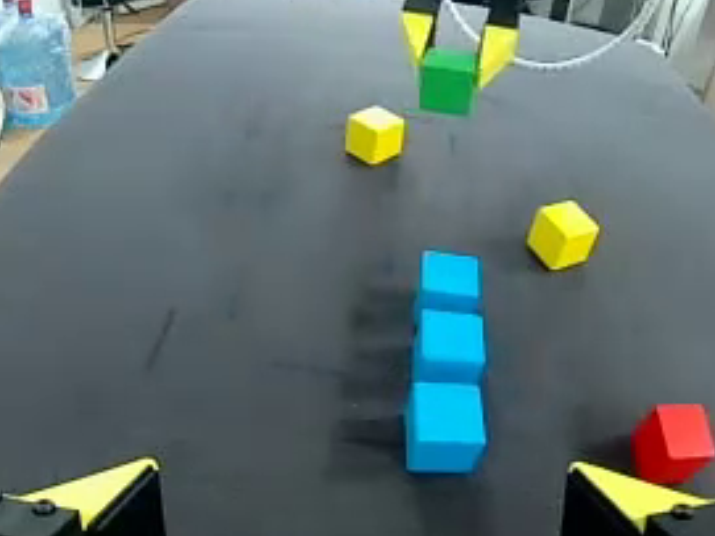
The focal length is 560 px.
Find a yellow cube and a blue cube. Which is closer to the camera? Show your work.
Yellow cube: pixel (560, 236), depth ≈ 32.8 cm
Blue cube: pixel (444, 413), depth ≈ 23.1 cm
Compare the depths: 23.1 < 32.8
Closer to the camera: blue cube
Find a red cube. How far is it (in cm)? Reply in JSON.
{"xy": [671, 439], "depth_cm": 22.4}
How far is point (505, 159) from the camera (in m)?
0.434
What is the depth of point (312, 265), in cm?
33.0
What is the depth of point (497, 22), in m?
0.311
